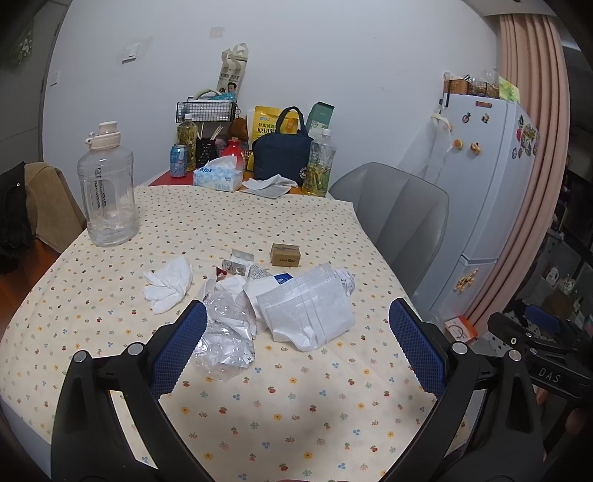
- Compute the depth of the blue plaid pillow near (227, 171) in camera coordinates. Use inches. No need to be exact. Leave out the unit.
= no blue plaid pillow visible
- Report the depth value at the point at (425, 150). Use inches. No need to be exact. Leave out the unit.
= 45
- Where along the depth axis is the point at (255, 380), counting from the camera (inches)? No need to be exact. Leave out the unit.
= 8
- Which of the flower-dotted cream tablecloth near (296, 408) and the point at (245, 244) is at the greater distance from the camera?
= point at (245, 244)
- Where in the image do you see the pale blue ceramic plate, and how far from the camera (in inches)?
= not in frame
